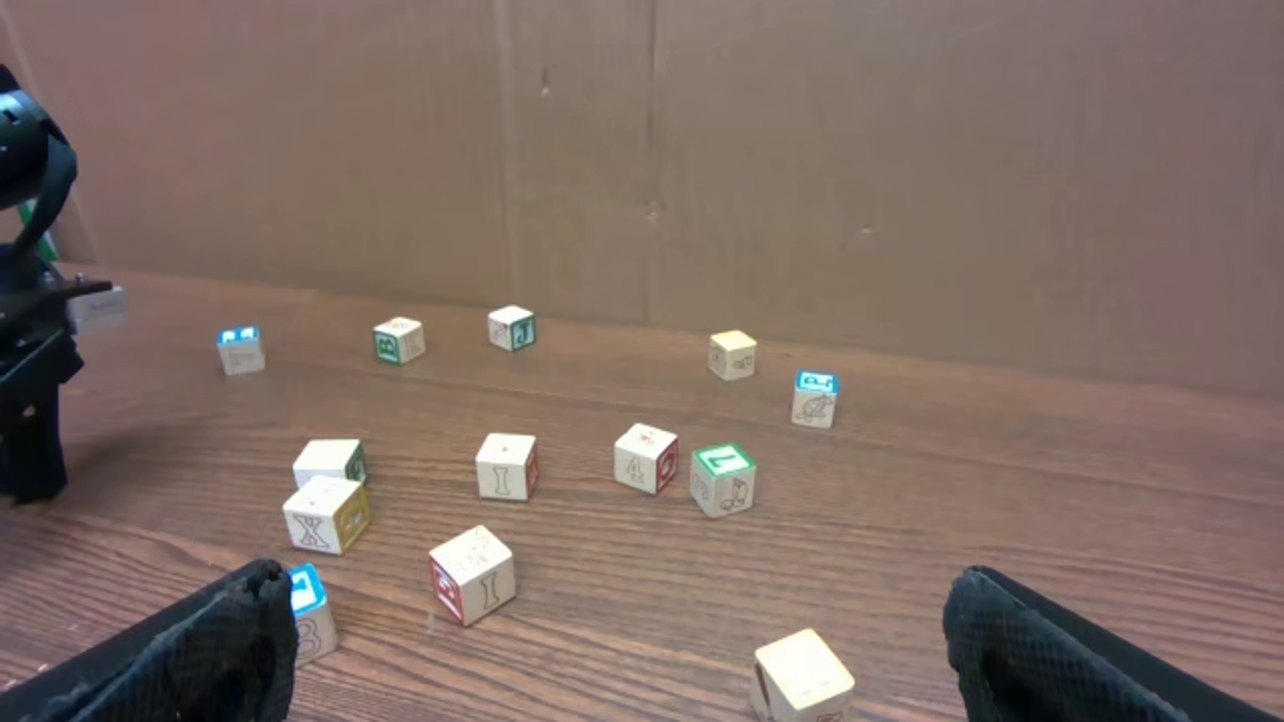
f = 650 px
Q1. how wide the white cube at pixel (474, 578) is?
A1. Approximately 1.6 in.

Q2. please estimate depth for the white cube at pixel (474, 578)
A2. Depth: 12.1 in.

